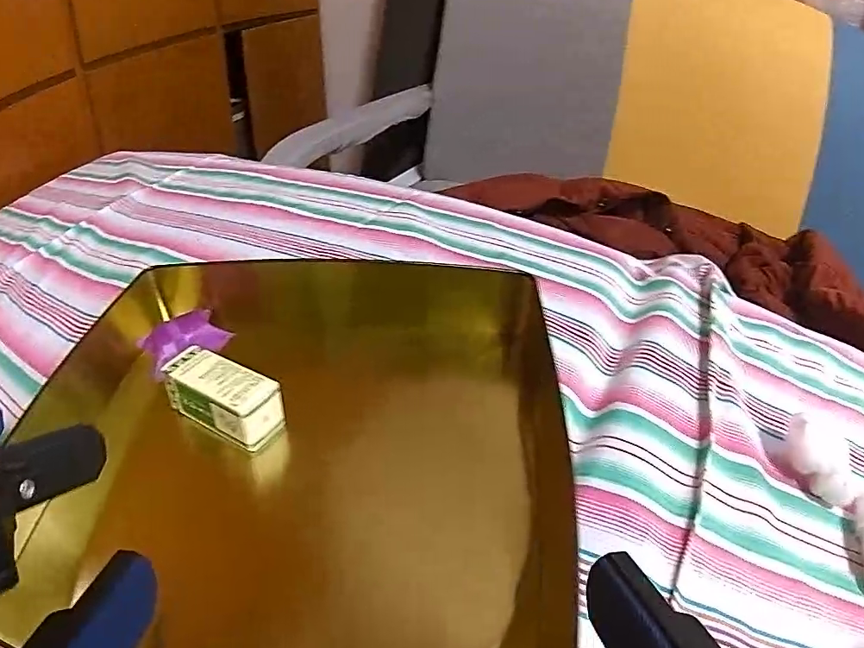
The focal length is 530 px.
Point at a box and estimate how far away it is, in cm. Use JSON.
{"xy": [226, 397], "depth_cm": 28.0}
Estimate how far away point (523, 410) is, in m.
0.30
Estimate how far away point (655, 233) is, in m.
0.59
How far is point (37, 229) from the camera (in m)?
0.57
